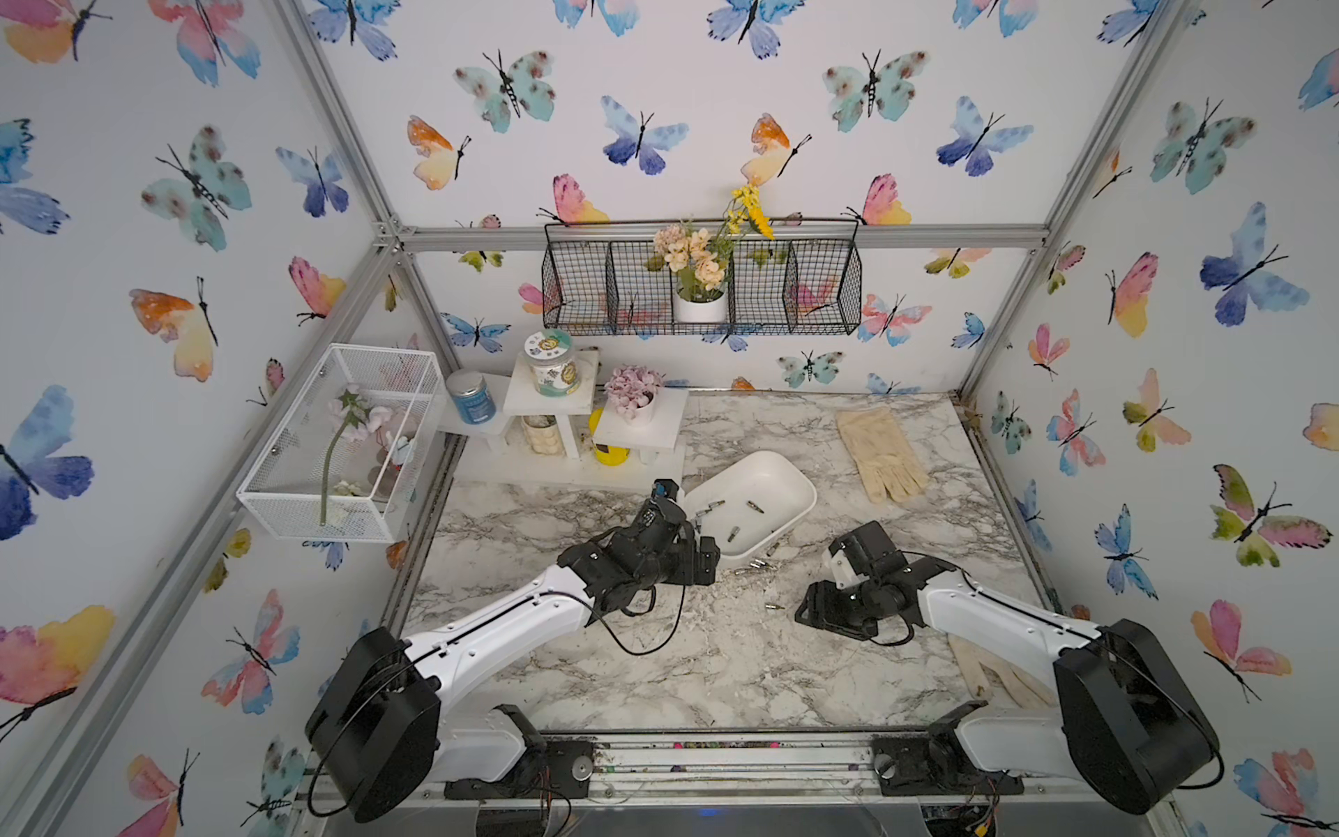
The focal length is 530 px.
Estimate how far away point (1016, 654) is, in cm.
51.1
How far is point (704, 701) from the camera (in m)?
0.818
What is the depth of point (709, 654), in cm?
86.3
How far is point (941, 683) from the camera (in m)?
0.833
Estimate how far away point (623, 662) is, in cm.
85.2
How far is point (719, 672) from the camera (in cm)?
84.6
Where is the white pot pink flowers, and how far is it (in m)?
(633, 389), 0.885 m
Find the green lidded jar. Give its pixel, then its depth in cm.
(555, 368), 85.9 cm
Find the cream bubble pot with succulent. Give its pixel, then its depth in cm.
(542, 432), 105.2 cm
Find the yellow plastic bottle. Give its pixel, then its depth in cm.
(609, 456), 105.2 cm
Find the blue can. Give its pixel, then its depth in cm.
(474, 402), 92.1 cm
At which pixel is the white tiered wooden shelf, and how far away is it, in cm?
(577, 441), 107.0 cm
